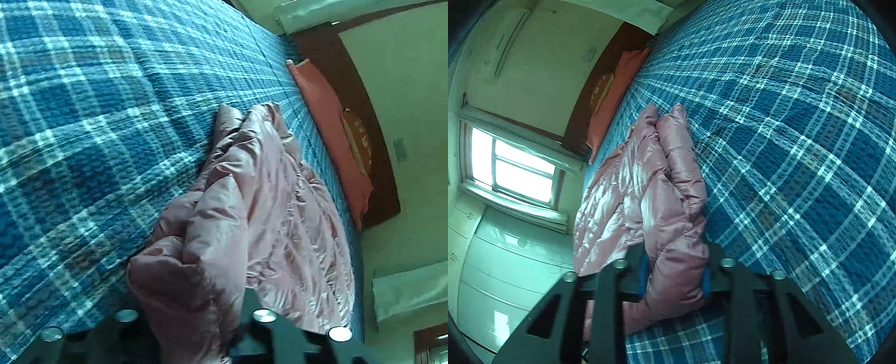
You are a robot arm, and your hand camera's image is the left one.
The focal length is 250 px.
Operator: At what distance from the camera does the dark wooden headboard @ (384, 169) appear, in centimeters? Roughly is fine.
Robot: Approximately 150 centimeters.
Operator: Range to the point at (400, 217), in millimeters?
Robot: 1521 millimeters or so.
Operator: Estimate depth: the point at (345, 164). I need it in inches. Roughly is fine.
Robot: The point at (345, 164) sits about 47 inches away.
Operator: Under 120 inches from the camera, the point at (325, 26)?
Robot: Yes.
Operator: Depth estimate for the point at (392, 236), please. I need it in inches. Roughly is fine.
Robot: Approximately 56 inches.
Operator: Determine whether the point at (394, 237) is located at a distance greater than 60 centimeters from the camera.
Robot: Yes.
